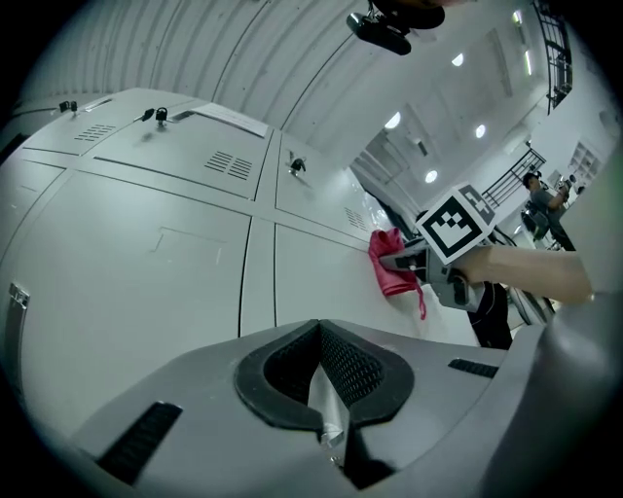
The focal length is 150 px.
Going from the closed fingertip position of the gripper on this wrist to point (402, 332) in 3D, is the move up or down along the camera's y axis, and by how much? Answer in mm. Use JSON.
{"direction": "down", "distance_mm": 100}

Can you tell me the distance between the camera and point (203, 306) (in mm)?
93

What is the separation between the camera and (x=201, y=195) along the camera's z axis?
142mm

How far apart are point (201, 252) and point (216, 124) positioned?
1.117 ft

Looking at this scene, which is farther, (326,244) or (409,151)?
(409,151)

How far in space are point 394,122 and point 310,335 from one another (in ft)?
16.243

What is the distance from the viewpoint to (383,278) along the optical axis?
0.251 metres

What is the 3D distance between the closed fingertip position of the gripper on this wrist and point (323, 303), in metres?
0.053

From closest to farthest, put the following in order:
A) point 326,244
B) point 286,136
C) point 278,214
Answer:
1. point 278,214
2. point 326,244
3. point 286,136

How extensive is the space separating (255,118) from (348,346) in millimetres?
1750

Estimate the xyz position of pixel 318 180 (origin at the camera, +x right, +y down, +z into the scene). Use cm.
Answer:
(1.2, -17.1, 35.9)

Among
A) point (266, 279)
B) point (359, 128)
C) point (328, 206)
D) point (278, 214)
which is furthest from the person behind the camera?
point (359, 128)

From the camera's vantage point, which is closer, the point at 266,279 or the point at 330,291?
the point at 266,279

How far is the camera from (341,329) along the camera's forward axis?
3.54 inches

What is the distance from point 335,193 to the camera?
1.226 feet

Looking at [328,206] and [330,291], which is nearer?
[330,291]

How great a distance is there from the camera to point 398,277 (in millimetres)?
238

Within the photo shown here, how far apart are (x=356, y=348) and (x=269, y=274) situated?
106 millimetres

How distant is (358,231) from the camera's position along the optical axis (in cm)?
32.3

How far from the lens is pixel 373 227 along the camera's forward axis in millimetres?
397

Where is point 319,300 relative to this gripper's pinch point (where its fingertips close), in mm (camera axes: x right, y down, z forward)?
(-2, 8, 52)

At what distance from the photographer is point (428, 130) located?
288.1 cm

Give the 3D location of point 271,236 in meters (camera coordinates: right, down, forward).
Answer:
(-0.052, -0.012, 0.172)

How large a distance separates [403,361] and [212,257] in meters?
0.153

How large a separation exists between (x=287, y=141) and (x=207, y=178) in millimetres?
362

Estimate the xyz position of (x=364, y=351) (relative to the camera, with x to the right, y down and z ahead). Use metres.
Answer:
(0.024, 0.051, 0.060)

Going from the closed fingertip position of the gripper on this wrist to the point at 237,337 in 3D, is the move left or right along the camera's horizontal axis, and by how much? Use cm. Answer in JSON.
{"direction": "left", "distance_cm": 6.8}
